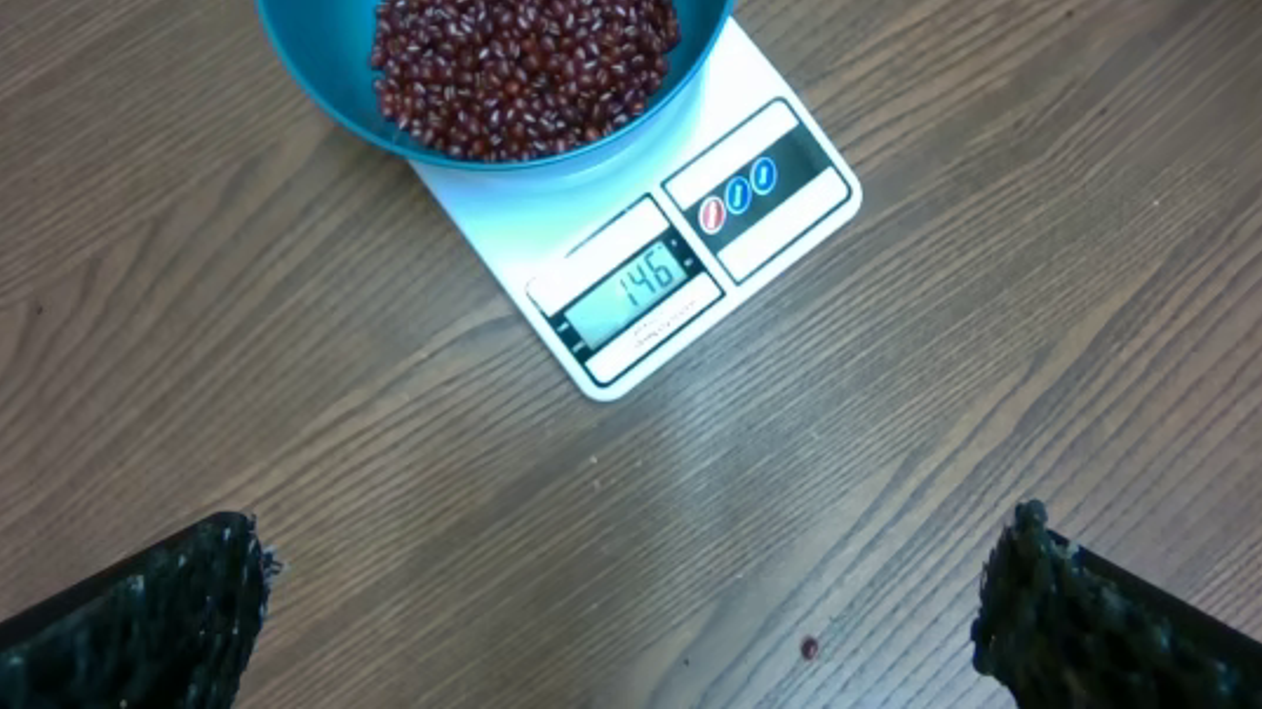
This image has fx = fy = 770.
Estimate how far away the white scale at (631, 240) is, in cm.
33.9
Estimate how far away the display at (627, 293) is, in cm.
33.4
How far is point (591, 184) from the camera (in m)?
0.330
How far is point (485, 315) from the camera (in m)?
0.344
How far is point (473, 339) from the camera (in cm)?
34.2
